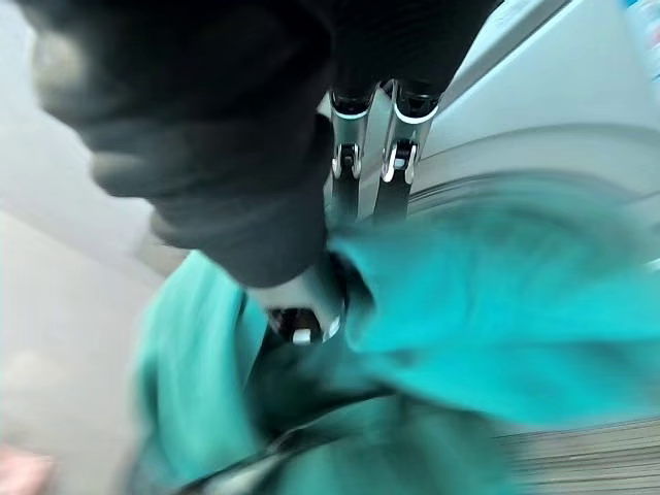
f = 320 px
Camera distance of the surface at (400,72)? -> 7.9 cm from the camera.
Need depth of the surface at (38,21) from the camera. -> The surface at (38,21) sits about 4.9 cm away.
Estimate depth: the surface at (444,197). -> 30.9 cm, roughly.
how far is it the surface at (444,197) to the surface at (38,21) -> About 31.0 cm.
